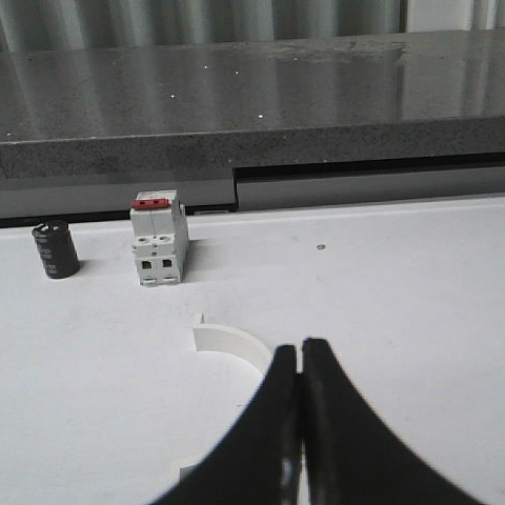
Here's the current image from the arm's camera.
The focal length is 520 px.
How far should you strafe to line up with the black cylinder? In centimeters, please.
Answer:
Left by 22.2 cm.
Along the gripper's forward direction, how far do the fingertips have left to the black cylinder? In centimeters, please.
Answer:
33.3 cm.
